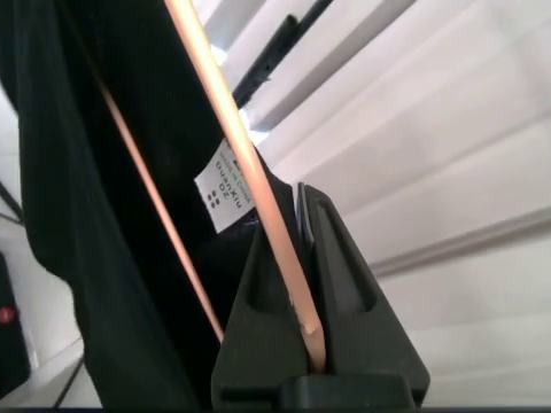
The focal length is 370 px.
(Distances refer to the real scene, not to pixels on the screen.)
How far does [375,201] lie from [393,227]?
0.278ft

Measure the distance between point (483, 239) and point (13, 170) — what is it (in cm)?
118.5

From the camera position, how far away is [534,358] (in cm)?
78.3

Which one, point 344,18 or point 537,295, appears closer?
point 537,295

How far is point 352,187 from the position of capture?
1073 mm

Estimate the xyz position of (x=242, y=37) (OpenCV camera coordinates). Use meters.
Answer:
(-0.124, -0.634, 1.379)

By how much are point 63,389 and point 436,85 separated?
1.023m

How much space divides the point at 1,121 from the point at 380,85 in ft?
3.397

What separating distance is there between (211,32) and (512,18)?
1.028 meters

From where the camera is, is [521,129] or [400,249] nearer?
[521,129]

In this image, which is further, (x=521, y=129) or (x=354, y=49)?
(x=354, y=49)

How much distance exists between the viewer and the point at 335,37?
3.549 feet

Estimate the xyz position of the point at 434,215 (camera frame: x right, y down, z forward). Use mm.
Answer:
(380, 20, 900)

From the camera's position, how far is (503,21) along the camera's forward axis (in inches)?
29.21

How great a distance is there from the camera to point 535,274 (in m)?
0.757

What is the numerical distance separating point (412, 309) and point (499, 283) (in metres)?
0.233

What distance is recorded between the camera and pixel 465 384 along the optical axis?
902 mm

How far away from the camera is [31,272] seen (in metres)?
0.740

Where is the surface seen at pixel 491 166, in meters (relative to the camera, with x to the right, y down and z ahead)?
(0.453, -0.083, 0.787)

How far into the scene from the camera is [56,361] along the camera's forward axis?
704mm

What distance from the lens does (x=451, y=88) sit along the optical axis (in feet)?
2.728
